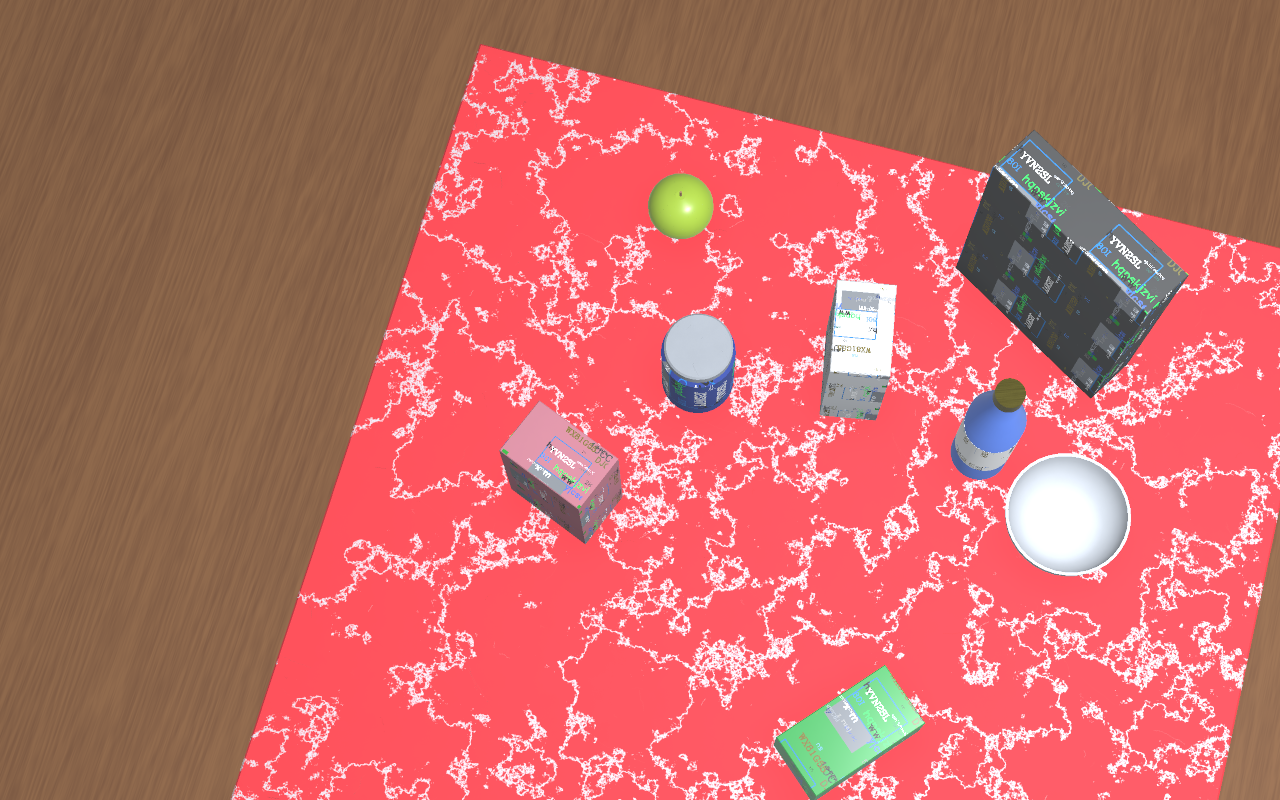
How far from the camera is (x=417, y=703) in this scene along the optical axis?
2253 mm

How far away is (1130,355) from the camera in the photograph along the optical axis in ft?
7.472

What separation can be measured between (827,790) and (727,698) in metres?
0.145

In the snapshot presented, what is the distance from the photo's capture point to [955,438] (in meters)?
2.276

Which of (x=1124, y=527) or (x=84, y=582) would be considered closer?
(x=1124, y=527)

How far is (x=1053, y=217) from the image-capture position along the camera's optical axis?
207.3cm

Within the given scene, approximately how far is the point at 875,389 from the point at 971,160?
1275 millimetres

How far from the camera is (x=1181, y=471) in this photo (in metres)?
2.305

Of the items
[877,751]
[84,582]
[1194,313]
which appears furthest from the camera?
[84,582]

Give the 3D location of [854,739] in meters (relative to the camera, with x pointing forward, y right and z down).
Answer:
(2.168, 0.214, 0.339)

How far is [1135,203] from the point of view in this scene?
3.378 metres

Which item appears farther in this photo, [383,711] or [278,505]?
[278,505]

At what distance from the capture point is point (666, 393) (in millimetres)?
2324

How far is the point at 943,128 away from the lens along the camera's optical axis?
134.58 inches

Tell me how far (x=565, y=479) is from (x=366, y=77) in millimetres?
1488

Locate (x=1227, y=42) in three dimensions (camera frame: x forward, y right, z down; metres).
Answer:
(3.450, 0.935, -0.569)

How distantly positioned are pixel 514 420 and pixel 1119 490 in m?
0.642
